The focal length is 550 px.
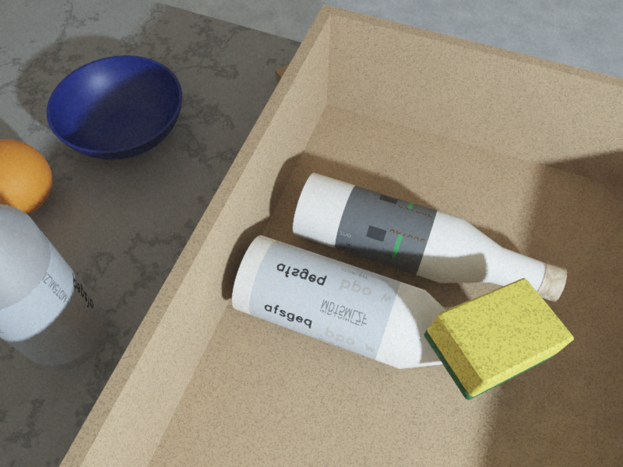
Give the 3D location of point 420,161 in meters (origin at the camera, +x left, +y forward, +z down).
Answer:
(-0.113, 0.568, -0.075)

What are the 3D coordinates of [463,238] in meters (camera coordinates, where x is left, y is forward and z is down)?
(-0.126, 0.452, 0.004)

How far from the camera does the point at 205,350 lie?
1.514 ft

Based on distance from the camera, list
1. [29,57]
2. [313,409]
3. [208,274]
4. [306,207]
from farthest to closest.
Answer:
[29,57] → [306,207] → [313,409] → [208,274]

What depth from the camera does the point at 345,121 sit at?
596mm

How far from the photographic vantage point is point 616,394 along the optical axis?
17.54 inches

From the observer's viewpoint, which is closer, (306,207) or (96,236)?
(306,207)

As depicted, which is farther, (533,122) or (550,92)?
(533,122)

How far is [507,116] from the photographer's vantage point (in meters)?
0.532

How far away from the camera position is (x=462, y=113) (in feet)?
1.799

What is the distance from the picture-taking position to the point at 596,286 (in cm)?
49.6

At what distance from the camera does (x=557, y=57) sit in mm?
1544

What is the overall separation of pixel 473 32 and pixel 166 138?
1.286 meters

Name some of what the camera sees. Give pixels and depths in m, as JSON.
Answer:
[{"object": "bottle", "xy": [413, 238], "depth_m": 0.455}, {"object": "sponge", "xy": [496, 337], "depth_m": 0.379}, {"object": "bowl", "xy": [115, 107], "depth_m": 0.601}]

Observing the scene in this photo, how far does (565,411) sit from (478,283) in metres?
0.125

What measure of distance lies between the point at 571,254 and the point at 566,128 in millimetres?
120

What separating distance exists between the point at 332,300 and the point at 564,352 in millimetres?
210

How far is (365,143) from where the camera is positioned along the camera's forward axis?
1.902 feet
